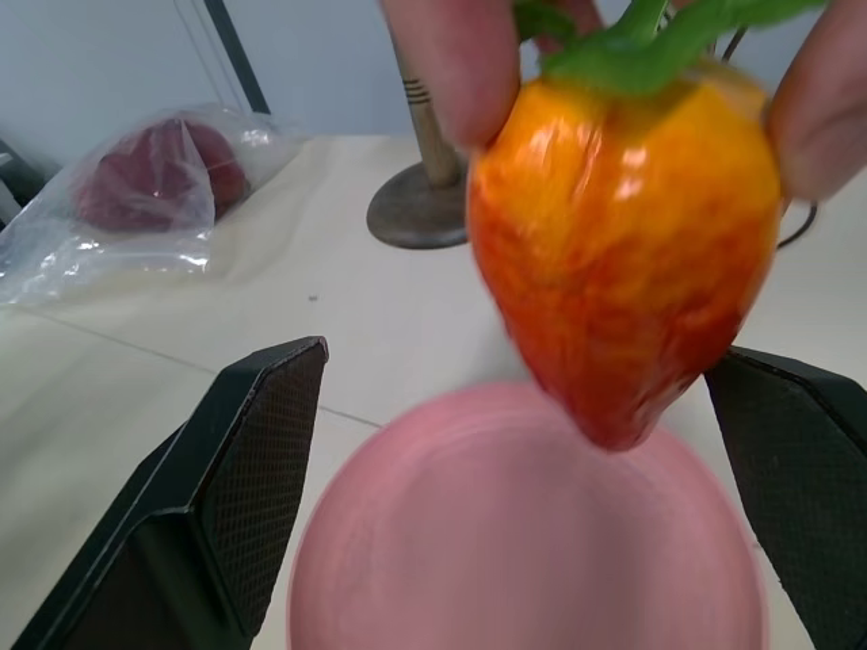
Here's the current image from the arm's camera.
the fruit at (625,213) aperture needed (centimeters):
4
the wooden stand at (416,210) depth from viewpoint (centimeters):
51
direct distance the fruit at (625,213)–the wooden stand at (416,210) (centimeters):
45
